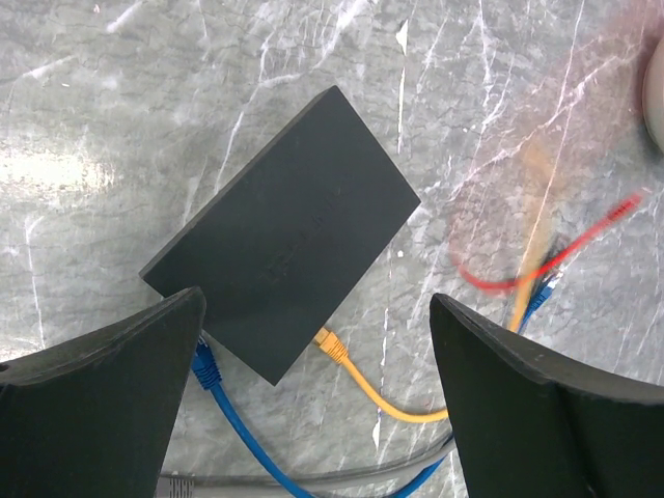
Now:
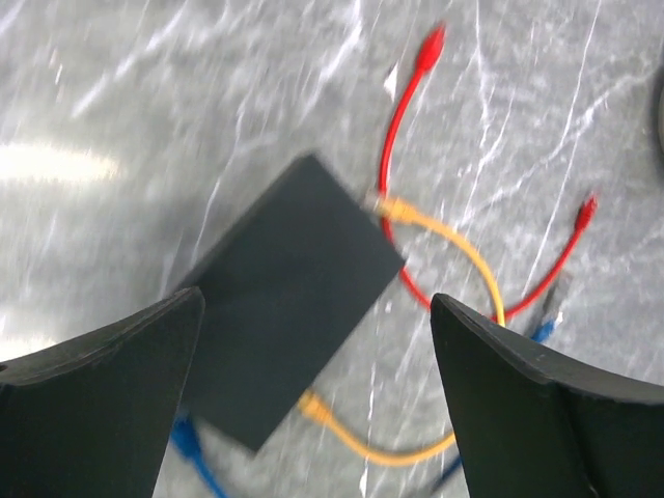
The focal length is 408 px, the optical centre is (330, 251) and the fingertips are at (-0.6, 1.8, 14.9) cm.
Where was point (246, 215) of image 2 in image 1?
[268, 146]
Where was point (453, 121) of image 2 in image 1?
[459, 79]
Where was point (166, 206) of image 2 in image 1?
[193, 130]
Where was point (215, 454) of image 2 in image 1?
[234, 387]
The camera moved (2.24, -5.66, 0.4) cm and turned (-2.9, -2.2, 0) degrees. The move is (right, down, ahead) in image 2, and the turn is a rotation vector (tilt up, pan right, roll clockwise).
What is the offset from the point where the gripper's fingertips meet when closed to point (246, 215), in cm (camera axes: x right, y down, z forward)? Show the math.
Match in image 1: (268, 146)
Lens distortion: small
Without the rotation = (268, 146) rotated by (2.9, 2.2, 0) degrees = (283, 124)
Disparity in y = 124 - 215 = -91 px
Pixels from centre = 124 - 251 = -127 px
Depth = (focal length * move down - pixels from centre * move ahead) / disparity = (408 * (-5.66) - (-127) * 0.4) / (-91) = (-2309.28 - (-50.8)) / (-91) = -2258.48 / (-91) = 24.8 cm
Right of the camera = (x - centre x) * depth / focal length = (246 - 330) * 24.8 / 408 = -5.1 cm
Down from the camera = (y - centre y) * depth / focal length = (215 - 251) * 24.8 / 408 = -2.2 cm
Offset = (right, down, depth) - fingertips = (-5.1, -2.2, 24.8) - (-0.6, 1.8, 14.9) = (-4.5, -4.0, 9.9) cm
Would the fingertips close on that exact spot? no
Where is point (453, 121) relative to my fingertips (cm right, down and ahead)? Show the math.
Match in image 1: (459, 79)
Lens distortion: small
Without the rotation = (459, 79) rotated by (2.9, 2.2, 0) degrees = (480, 52)
Disparity in y = 52 - 121 = -69 px
Pixels from centre = 52 - 251 = -199 px
Depth = (focal length * move down - pixels from centre * move ahead) / disparity = (408 * (-5.66) - (-199) * 0.4) / (-69) = (-2309.28 - (-79.6)) / (-69) = -2229.68 / (-69) = 32.3 cm
Right of the camera = (x - centre x) * depth / focal length = (453 - 330) * 32.3 / 408 = 9.7 cm
Down from the camera = (y - centre y) * depth / focal length = (121 - 251) * 32.3 / 408 = -10.3 cm
Offset = (right, down, depth) - fingertips = (9.7, -10.3, 32.3) - (-0.6, 1.8, 14.9) = (10.3, -12.1, 17.4) cm
Would the fingertips close on that exact spot? no
